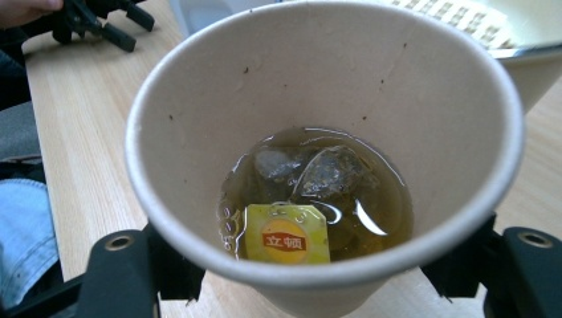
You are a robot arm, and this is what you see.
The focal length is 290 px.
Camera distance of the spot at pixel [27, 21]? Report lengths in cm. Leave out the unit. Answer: 38.8
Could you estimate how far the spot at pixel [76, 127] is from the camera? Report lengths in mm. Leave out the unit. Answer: 307
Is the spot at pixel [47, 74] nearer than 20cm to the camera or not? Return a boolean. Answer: false
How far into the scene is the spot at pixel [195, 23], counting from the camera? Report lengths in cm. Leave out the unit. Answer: 35.5
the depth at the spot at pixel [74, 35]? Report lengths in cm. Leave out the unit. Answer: 46.5
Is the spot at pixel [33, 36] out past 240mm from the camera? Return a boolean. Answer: true
